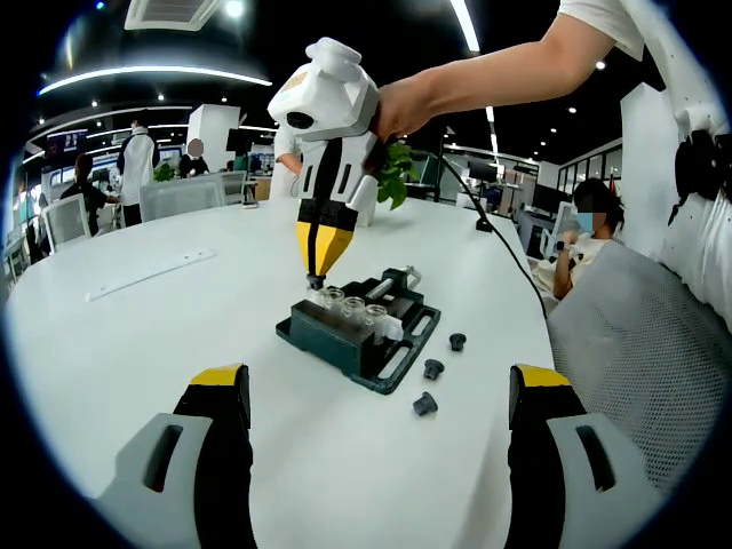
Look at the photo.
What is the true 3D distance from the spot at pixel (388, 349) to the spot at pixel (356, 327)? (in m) Around 0.045m.
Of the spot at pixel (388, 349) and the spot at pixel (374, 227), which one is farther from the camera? The spot at pixel (374, 227).
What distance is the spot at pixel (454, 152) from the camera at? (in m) Around 5.572m.
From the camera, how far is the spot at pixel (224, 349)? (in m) Around 0.194m.
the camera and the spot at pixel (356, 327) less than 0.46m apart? Yep.
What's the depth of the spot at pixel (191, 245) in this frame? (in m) Around 0.449m.
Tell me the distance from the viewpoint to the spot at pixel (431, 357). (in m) Around 0.226m.
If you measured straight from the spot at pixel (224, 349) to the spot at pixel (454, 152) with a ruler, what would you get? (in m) Around 6.552m.
